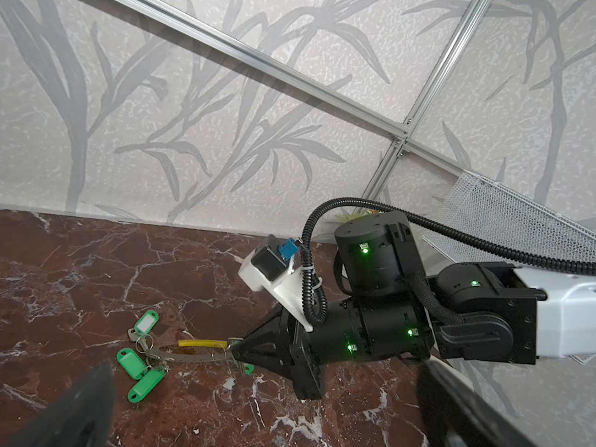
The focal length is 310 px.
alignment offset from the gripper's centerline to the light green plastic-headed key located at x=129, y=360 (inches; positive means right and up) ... [-7.0, -10.5]
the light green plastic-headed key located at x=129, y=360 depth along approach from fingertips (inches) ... 8.6
